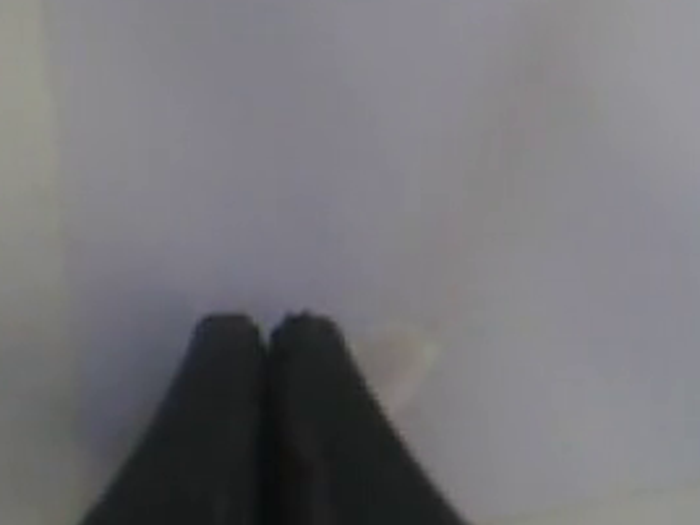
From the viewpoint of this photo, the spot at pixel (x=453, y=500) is 140 mm away.
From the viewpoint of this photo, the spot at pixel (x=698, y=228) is 145 mm away.
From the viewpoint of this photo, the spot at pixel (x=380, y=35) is 129 mm away.
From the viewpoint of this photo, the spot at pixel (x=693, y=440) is 148 mm away.
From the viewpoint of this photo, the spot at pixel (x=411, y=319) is 135 mm away.
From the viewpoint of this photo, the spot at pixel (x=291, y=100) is 127 mm away.
